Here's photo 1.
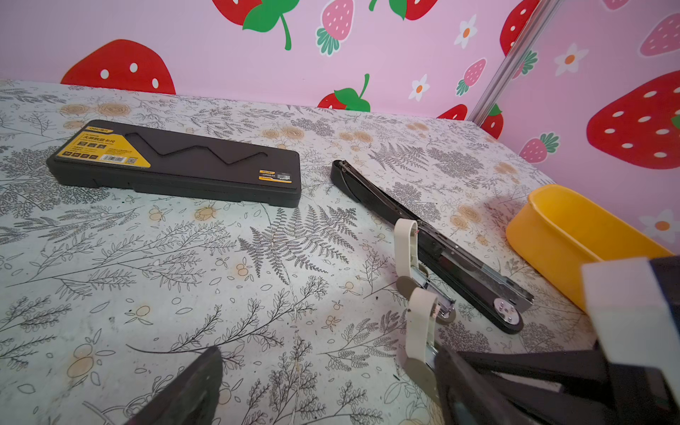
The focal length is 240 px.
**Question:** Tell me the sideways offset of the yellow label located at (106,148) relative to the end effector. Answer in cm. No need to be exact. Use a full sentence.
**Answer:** The side offset from the fingertips to the yellow label located at (106,148) works out to 24 cm to the left.

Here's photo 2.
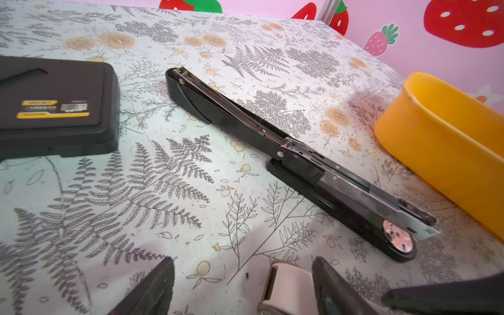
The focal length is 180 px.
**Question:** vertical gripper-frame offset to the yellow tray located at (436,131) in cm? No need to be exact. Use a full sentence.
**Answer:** In tool coordinates, the vertical delta from the gripper's pointing axis to the yellow tray located at (436,131) is 3 cm up.

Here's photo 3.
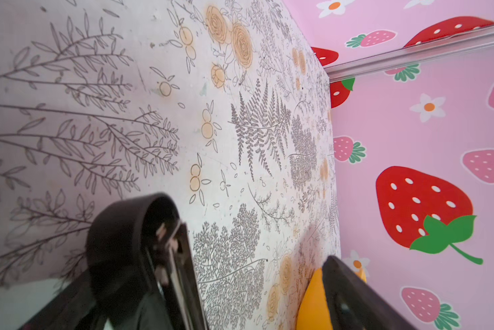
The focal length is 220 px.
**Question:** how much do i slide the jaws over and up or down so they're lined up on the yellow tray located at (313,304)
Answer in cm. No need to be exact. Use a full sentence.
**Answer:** The lateral and vertical move bringing the gripper in line with the yellow tray located at (313,304) is 12 cm to the right and 20 cm down.

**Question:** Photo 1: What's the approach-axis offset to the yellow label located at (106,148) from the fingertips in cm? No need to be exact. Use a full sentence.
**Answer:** The remaining forward travel before the fingers are even with the yellow label located at (106,148) is 20 cm.

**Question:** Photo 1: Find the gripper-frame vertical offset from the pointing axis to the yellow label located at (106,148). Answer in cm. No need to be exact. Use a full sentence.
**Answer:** In the eye-in-hand camera, the up/down gap between the gripper's aim and the yellow label located at (106,148) is 4 cm up.

